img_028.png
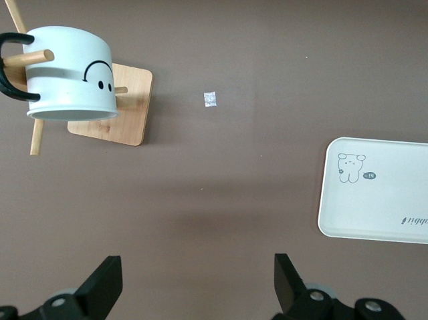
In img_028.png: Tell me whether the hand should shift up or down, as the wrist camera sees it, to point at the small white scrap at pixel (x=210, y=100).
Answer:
up
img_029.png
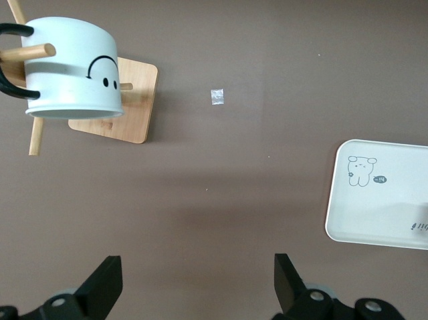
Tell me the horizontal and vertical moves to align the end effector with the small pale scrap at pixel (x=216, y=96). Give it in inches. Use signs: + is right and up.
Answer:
[0.5, 6.5]
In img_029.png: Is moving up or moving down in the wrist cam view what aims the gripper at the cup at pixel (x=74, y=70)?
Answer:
up
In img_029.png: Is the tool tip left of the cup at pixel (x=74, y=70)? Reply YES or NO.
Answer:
NO
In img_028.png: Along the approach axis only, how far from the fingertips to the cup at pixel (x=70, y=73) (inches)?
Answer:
4.5
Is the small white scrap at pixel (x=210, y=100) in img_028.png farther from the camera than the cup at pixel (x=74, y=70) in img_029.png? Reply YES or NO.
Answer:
YES
